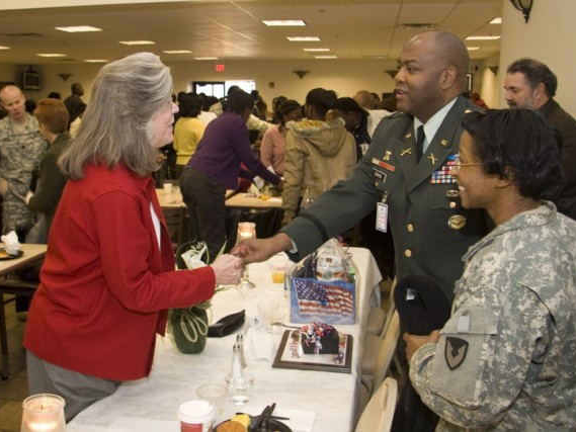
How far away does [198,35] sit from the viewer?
12.3 m

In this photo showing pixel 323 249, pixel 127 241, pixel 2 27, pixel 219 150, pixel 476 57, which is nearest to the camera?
pixel 127 241

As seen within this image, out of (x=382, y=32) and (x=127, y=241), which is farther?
(x=382, y=32)

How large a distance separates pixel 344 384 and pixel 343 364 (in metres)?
0.12

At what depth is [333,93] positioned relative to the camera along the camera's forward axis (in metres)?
5.44

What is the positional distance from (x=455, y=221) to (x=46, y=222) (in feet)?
10.6

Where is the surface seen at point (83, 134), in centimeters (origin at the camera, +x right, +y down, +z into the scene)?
(-58, -23, 176)

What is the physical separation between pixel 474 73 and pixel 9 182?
1702cm

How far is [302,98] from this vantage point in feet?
68.1

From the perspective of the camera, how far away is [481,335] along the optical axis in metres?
1.30

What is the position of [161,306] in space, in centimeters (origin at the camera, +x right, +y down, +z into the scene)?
(-36, 26, 176)

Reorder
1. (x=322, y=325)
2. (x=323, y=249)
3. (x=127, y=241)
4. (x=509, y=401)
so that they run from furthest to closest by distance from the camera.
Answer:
(x=323, y=249), (x=322, y=325), (x=127, y=241), (x=509, y=401)

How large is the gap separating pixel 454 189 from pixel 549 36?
2323 mm

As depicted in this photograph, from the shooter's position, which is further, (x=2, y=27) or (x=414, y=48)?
(x=2, y=27)

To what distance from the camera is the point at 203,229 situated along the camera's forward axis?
526cm

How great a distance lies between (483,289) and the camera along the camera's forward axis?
1330 millimetres

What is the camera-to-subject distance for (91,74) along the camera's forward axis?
21.7 m

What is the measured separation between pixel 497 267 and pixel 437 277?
2.89 ft

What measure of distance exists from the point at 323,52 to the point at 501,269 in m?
16.3

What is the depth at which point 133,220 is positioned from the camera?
5.52 ft

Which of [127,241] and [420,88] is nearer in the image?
[127,241]

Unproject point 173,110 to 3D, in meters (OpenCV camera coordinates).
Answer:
(-0.35, -0.32, 1.89)

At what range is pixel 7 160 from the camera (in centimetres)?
515
